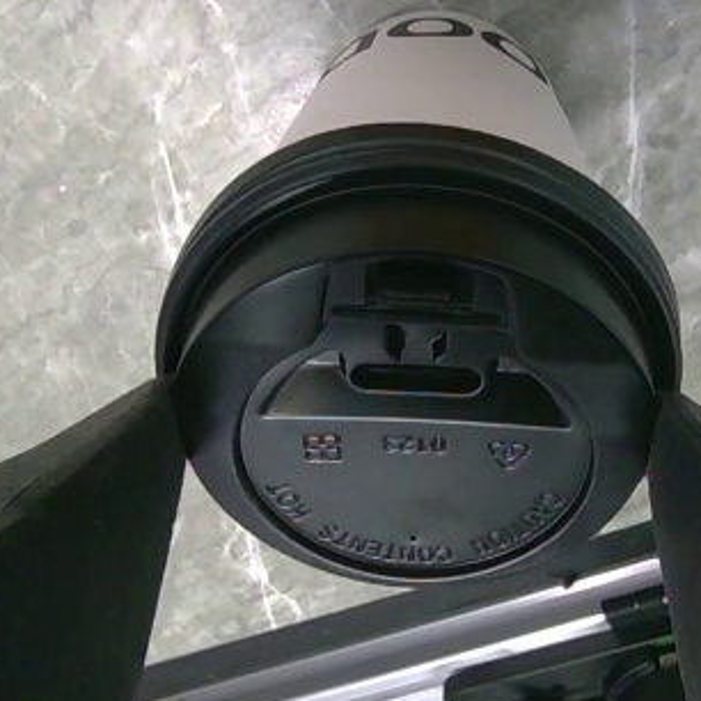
> Can the hand, opened 120 mm, get around the black lid? Yes or no?
yes
> Let me know the depth of the black lid.
approx. 132 mm
